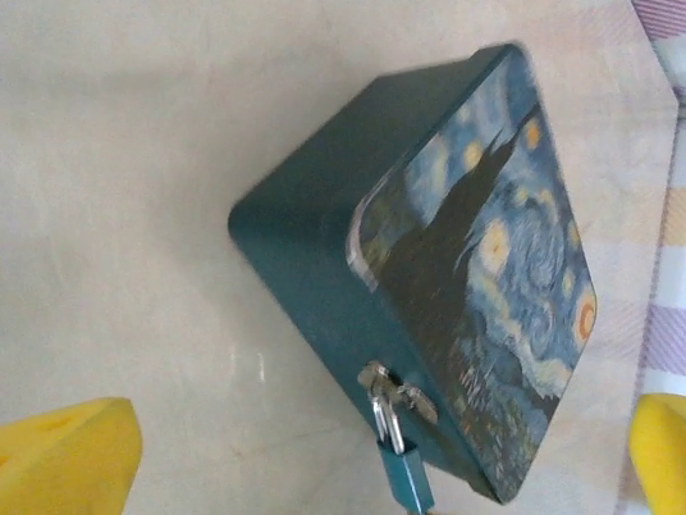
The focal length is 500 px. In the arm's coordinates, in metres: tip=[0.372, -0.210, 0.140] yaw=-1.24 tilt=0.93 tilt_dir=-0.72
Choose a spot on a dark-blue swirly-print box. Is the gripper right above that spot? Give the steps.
Dark-blue swirly-print box: at (414, 237)
Where the gripper would land: (119, 328)
Offset right in the picture ≈ 0.065 m
Offset up in the picture ≈ 0.030 m
Picture right, in the arm's axes = (cos(yaw), sin(yaw)) = (cos(-1.24), sin(-1.24)) = (0.325, -0.946)
Picture up, in the arm's axes = (-sin(yaw), cos(yaw)) = (0.946, 0.325)
Move = offset right × picture right + offset up × picture up = 0.065 × (0.325, -0.946) + 0.030 × (0.946, 0.325) = (0.050, -0.052) m
Target = tip + move = (0.372, -0.210) + (0.050, -0.052) = (0.422, -0.262) m
Distance to move = √(0.050² + (-0.052)²) = 0.072 m
Lined up (within 0.02 m)? 0.072 ≥ 0.02, so no
